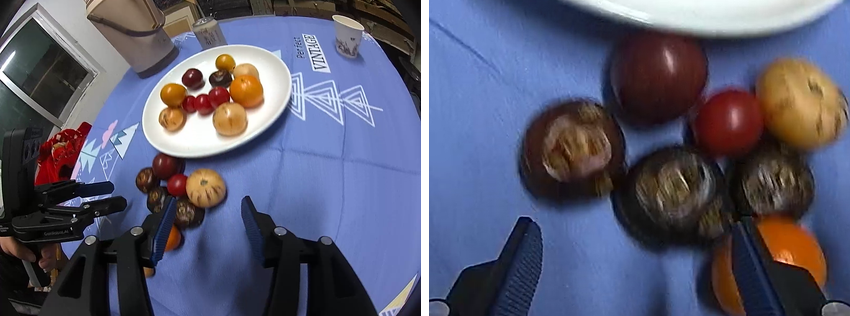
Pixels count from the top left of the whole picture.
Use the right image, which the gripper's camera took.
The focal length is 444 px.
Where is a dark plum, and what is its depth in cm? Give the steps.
Position in the image: (656, 74)
Opposite edges: (607, 80), (707, 80)
Size in pixels = 707 - 607 = 100 px
Actual size: about 4.0 cm
Distance = focal length * actual size / size in pixels = 444 * 4.0 / 100 = 17.8 cm
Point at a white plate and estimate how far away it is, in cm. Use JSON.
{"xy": [678, 0], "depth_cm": 20.7}
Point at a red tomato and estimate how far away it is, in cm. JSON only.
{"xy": [727, 121], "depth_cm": 17.8}
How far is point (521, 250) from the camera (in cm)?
10.4
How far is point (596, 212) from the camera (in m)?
0.179
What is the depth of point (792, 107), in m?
0.180
